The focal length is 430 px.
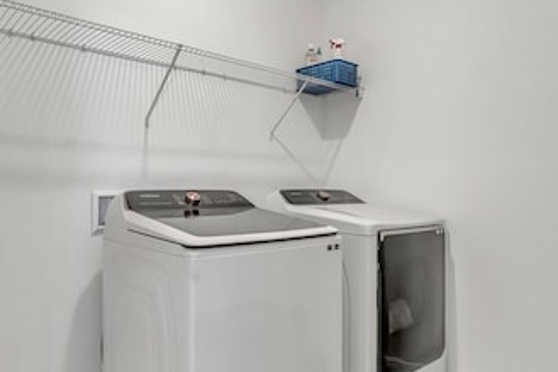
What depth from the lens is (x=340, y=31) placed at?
2874 mm

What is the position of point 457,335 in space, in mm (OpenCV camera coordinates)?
(903, 768, 2271)

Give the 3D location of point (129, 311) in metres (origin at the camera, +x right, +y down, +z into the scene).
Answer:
(-0.55, 0.46, 1.53)

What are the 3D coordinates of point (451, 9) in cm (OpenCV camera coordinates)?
(90, -93, 234)

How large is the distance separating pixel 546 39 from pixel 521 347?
141 centimetres

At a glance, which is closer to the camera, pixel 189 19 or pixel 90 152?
pixel 90 152

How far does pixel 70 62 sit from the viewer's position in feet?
5.83

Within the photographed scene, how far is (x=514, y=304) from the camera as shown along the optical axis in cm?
210

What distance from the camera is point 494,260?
2.16 meters

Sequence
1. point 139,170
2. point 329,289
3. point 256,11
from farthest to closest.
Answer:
point 256,11 > point 139,170 > point 329,289

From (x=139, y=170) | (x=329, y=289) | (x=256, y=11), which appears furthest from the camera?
(x=256, y=11)

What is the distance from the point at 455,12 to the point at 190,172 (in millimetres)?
1614

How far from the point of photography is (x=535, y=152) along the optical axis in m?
2.05

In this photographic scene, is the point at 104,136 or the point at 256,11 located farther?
the point at 256,11

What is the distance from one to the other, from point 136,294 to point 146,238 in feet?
0.71

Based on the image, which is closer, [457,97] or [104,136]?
[104,136]

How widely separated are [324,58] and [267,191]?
1008mm

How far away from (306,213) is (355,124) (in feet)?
3.02

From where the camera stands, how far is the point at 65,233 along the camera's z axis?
1.75 metres

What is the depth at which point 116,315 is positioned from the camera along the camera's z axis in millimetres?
1625

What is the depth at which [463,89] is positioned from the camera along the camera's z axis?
7.49 ft

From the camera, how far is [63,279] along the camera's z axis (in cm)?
174

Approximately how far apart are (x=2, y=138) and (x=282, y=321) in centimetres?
125
